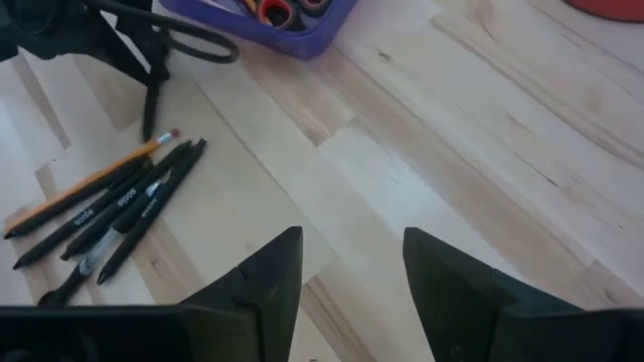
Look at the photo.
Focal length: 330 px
(1) If the black pen near (x=182, y=169) were shoved to the left across the picture, would it head toward the middle or the edge? Return JSON.
Solution: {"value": "the edge"}
(2) Suppose the image were accidentally flipped left-to-right. On which side of centre would the dark pen near (x=93, y=210) then be, left or right? Return JSON.
Solution: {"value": "right"}
